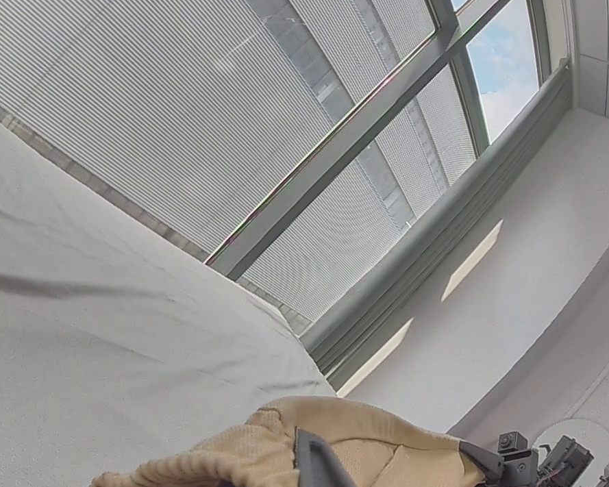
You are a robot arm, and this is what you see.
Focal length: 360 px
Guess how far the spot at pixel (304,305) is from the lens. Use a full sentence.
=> In camera coordinates, the spot at pixel (304,305) has a depth of 1.9 m.
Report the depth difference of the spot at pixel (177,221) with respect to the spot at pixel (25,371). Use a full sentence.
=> The depth of the spot at pixel (177,221) exceeds that of the spot at pixel (25,371) by 1.1 m.
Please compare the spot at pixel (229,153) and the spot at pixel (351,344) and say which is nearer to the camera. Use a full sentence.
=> In the comparison between the spot at pixel (229,153) and the spot at pixel (351,344), the closer to the camera is the spot at pixel (229,153).
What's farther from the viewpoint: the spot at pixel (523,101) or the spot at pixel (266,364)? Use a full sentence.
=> In terms of distance to the camera, between the spot at pixel (523,101) and the spot at pixel (266,364) the larger belongs to the spot at pixel (523,101).
